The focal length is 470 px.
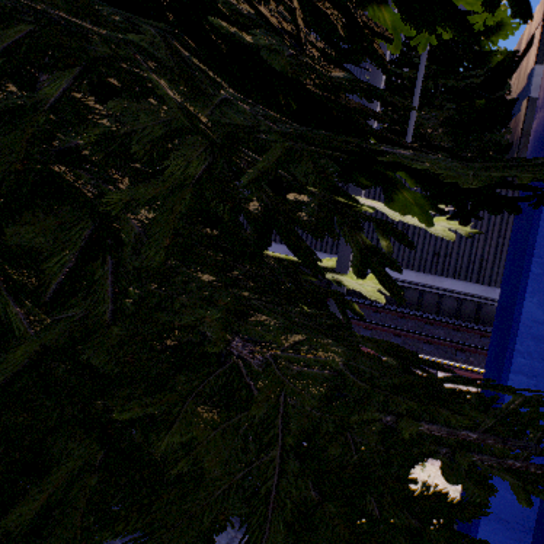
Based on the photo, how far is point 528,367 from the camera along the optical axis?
406 cm

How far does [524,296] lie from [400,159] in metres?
2.39

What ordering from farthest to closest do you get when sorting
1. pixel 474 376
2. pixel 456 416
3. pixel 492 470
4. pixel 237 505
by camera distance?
1. pixel 474 376
2. pixel 492 470
3. pixel 456 416
4. pixel 237 505

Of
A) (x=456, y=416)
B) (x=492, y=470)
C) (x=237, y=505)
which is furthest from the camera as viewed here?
(x=492, y=470)

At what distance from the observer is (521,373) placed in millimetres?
4085

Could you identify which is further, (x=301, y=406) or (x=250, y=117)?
(x=250, y=117)

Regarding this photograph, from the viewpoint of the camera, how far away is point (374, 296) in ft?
18.4

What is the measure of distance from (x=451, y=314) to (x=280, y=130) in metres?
9.55

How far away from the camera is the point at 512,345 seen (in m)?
4.10

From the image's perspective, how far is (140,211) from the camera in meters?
3.20

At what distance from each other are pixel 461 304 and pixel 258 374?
10.2 m

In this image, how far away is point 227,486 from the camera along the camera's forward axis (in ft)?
4.25

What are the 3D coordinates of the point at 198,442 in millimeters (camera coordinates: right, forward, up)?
(-204, 1455, -488)

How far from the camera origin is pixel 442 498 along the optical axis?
1.61 meters

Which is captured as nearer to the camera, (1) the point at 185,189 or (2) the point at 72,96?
(1) the point at 185,189

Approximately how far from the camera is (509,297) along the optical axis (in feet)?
14.3

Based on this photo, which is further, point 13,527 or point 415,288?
point 415,288

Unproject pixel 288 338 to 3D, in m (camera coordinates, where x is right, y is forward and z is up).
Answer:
(0.08, 2.03, -0.27)

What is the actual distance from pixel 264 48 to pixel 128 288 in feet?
4.34

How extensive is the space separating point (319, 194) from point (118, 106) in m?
2.40

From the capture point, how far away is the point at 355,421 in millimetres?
1482

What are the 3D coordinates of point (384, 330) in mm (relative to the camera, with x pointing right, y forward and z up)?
(2909, 11814, -1443)

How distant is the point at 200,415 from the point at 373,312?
12653mm
